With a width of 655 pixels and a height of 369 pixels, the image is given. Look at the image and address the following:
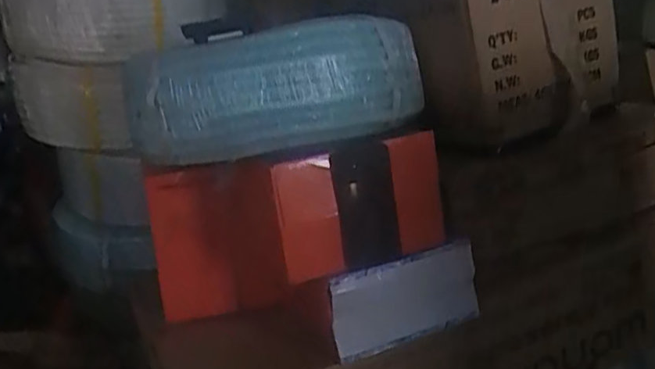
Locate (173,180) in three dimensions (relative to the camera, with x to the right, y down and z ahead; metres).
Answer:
(-0.269, -0.006, 1.097)

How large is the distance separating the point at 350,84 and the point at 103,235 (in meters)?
0.751

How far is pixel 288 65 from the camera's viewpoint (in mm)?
877

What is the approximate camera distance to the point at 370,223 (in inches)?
36.96

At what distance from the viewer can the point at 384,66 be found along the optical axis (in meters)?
0.950

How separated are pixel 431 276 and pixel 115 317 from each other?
767mm

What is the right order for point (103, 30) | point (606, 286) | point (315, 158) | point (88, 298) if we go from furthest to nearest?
point (88, 298), point (103, 30), point (606, 286), point (315, 158)

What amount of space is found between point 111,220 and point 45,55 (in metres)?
0.371

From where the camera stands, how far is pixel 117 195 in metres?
1.318

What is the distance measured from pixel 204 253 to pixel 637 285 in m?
0.768

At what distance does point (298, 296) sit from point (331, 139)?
240mm

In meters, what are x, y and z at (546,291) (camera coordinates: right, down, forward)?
(0.354, 0.172, 1.006)

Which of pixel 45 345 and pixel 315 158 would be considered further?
pixel 45 345

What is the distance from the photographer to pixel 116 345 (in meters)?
1.276

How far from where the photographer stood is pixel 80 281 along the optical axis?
1.448 metres

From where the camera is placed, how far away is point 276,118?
34.95 inches

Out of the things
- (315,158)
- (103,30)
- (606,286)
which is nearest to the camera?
(315,158)

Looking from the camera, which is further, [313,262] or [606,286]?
[606,286]

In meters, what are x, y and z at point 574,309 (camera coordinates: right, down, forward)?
(0.416, 0.209, 1.048)

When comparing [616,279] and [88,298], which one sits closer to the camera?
[616,279]

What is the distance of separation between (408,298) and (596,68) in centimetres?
53.1

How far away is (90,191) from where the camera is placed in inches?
54.35

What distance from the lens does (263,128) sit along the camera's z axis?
894mm
